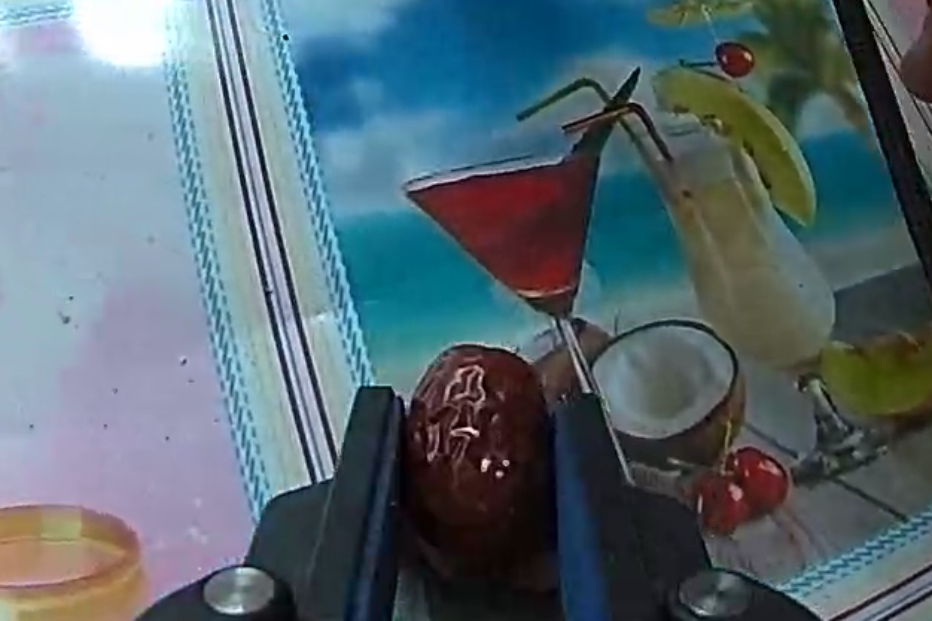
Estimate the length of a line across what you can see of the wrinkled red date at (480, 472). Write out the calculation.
True size ≈ 3.3 cm
Edge pixels: (480, 344), (480, 586)
Size in the image = 586 - 344 = 242 px
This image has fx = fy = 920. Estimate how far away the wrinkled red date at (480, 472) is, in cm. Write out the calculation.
Depth = focal length * true size / size in the image = 920 * 3.3 / 242 = 12.5 cm
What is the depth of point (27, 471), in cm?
11.6
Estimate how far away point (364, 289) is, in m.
0.142
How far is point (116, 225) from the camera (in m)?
0.138
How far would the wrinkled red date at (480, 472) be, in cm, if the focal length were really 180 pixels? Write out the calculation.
Depth = focal length * true size / size in the image = 180 * 3.3 / 242 = 2.5 cm
